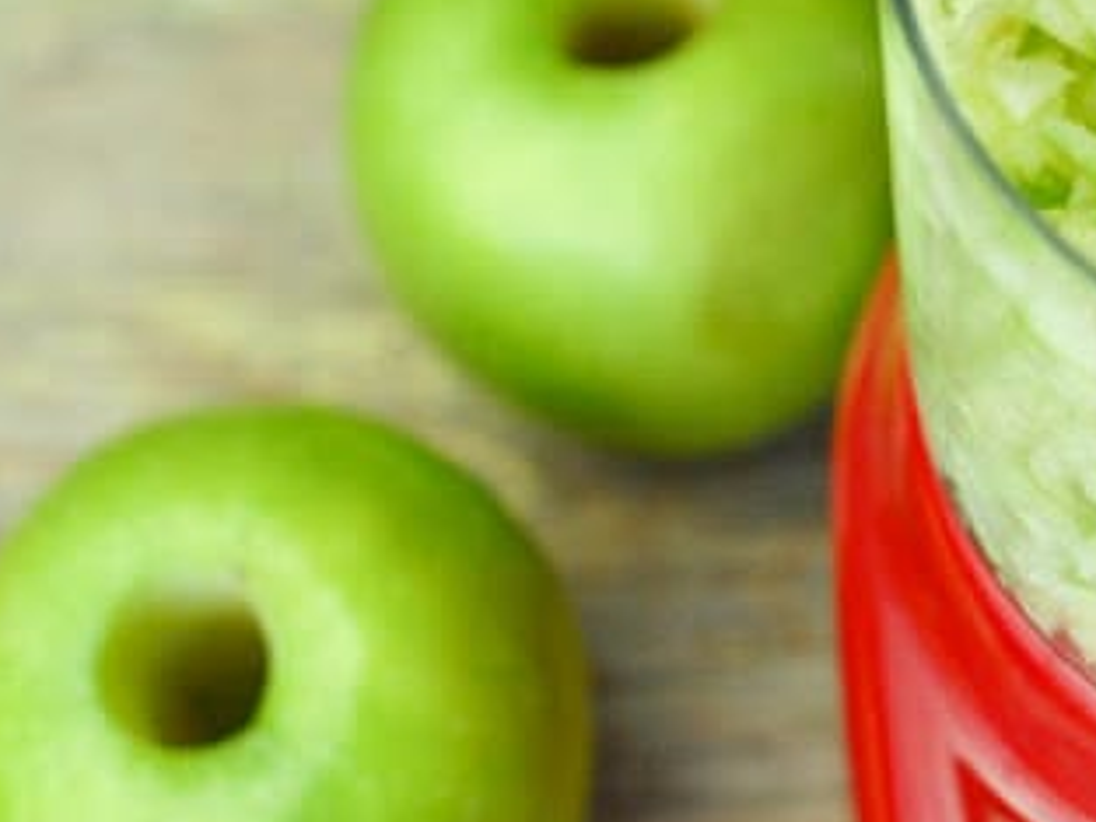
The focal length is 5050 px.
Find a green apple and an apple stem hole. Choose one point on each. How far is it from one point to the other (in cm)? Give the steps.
Green apple: at (628, 134), depth ~ 62.0 cm
Apple stem hole: at (183, 666), depth ~ 60.7 cm
Difference across the image ~ 8.3 cm
Depth difference = 62.0 - 60.7 = 1.3 cm
Distance = sqrt(difference across the image**2 + depth difference**2) = sqrt(8.3**2 + 1.3**2) = 8.4 cm
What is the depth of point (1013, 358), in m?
0.518
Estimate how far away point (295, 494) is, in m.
0.599
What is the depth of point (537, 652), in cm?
60.8
